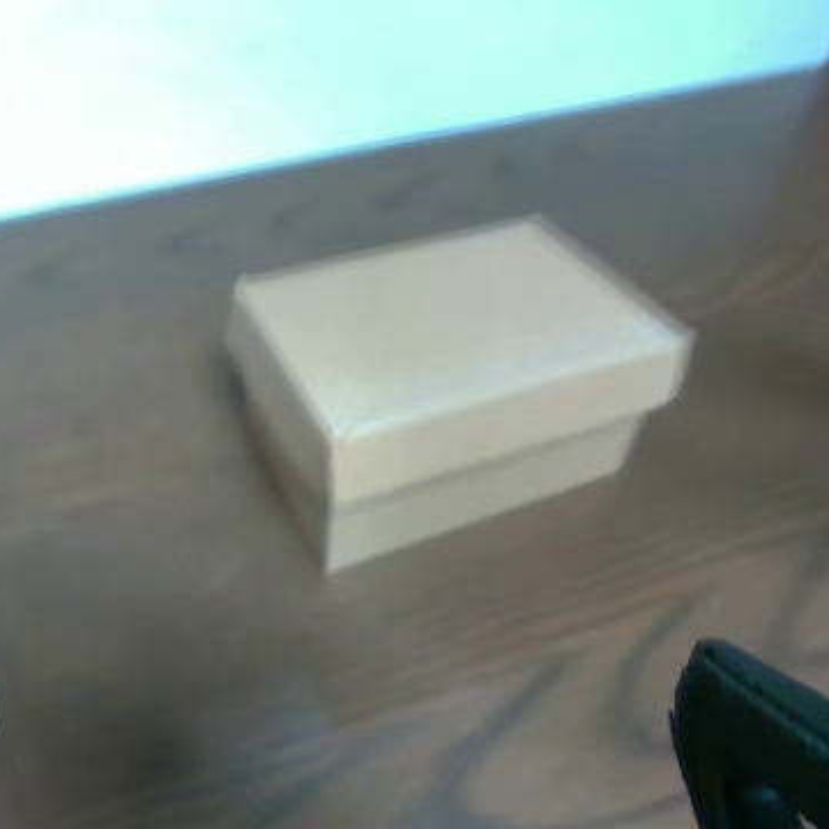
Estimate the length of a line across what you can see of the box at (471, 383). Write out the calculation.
Physical size ≈ 15.7 cm
Endpoints: (423, 243), (514, 504)
Size in the image = √((514 - 423)² + (504 - 243)²) = 276 px
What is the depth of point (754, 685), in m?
0.080
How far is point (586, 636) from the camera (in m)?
0.371
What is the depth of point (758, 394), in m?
0.501
